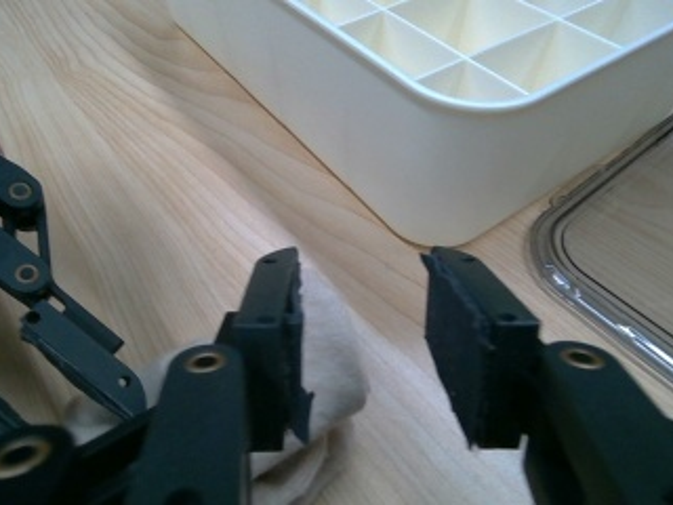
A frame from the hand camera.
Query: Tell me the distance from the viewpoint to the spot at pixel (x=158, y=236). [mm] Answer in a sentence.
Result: From where the picture was taken, the spot at pixel (x=158, y=236) is about 202 millimeters away.
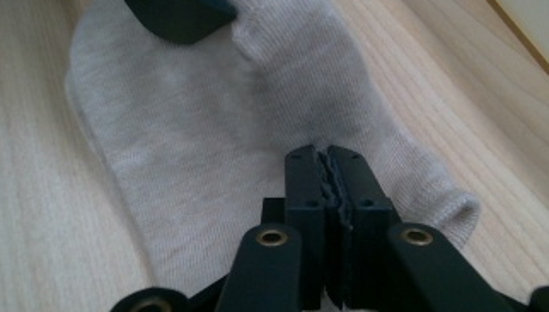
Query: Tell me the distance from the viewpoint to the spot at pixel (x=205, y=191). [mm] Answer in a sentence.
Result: From where the picture was taken, the spot at pixel (x=205, y=191) is about 101 millimeters away.
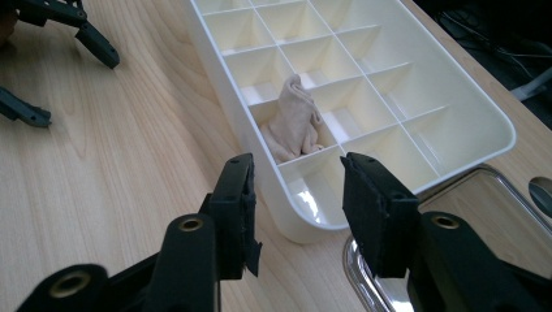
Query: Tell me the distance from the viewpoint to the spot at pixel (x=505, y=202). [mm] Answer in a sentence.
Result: From where the picture was taken, the spot at pixel (x=505, y=202) is about 278 millimeters away.
